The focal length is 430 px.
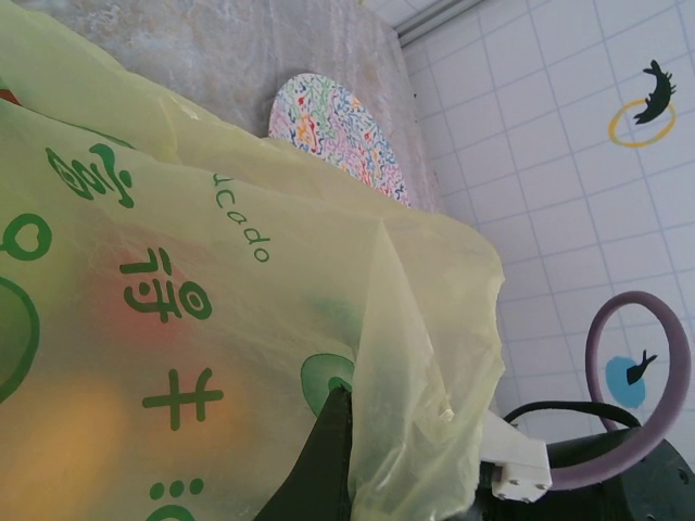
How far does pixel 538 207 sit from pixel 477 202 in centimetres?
9.9

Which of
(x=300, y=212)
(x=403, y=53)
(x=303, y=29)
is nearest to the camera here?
(x=300, y=212)

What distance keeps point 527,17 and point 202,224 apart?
713 mm

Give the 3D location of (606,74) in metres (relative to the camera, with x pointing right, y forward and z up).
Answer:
(0.382, 0.618, 0.276)

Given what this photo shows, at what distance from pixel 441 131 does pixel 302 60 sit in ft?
1.213

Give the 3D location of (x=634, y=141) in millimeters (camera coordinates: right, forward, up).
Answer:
(419, 611, 175)

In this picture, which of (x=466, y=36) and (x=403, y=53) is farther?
(x=403, y=53)

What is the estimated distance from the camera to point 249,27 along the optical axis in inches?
15.59

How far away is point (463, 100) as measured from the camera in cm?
73.0

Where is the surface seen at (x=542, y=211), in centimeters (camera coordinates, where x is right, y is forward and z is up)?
(31.7, 68.5, 8.3)

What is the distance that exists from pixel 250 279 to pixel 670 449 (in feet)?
0.659

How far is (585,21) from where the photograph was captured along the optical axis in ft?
2.044

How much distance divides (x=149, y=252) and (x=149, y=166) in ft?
0.104

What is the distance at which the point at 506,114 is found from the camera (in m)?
0.696

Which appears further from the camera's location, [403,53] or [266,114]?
[403,53]

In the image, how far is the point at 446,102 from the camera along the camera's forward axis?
2.446 ft

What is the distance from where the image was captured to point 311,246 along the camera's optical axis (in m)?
0.147

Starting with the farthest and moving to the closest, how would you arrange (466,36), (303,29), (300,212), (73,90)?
(466,36), (303,29), (73,90), (300,212)

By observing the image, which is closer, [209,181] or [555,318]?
[209,181]

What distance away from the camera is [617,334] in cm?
65.2

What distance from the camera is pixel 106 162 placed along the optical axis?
15.6 centimetres

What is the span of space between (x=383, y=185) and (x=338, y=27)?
0.213 meters

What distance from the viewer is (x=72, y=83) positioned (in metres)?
0.171
